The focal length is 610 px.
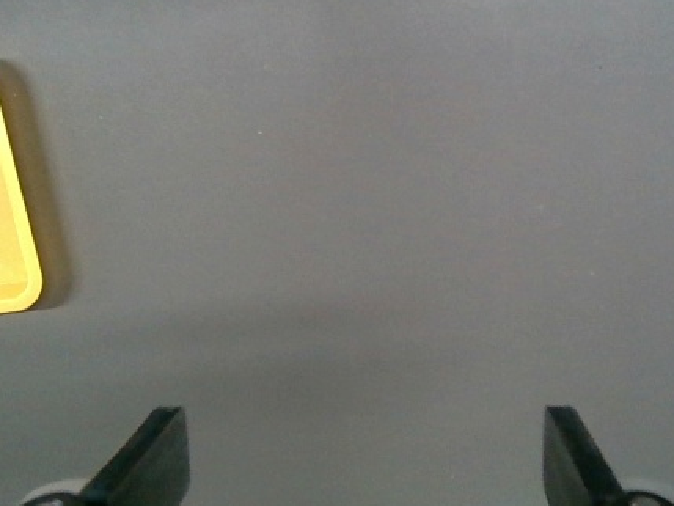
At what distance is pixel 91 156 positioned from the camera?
649mm

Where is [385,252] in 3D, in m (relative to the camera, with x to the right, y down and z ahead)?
(0.051, -0.001, 0.627)

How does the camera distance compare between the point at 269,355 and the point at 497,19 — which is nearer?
the point at 497,19

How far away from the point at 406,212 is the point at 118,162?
0.991 ft

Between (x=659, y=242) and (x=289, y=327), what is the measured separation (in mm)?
391

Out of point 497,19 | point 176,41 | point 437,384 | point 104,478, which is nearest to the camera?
point 104,478

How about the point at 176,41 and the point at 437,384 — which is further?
the point at 437,384

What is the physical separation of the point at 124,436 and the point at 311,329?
255 mm

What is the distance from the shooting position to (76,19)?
0.617 m

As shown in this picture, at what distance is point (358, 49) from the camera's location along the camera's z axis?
582 millimetres

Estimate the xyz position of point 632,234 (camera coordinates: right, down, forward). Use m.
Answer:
(0.297, -0.018, 0.586)

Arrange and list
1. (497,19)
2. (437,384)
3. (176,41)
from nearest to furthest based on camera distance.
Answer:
(497,19) < (176,41) < (437,384)

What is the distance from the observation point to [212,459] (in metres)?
0.714

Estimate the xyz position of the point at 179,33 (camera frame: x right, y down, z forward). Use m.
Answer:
(-0.155, -0.217, 0.605)

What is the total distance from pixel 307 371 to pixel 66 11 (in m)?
0.442

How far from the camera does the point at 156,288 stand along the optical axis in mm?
674

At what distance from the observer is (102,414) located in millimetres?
720

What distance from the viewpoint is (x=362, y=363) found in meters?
0.660

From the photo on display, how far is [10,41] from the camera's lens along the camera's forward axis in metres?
0.632

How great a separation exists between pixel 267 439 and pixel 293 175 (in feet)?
0.975

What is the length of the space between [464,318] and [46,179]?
1.515 feet

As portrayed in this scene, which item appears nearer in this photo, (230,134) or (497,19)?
(497,19)

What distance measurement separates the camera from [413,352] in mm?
649
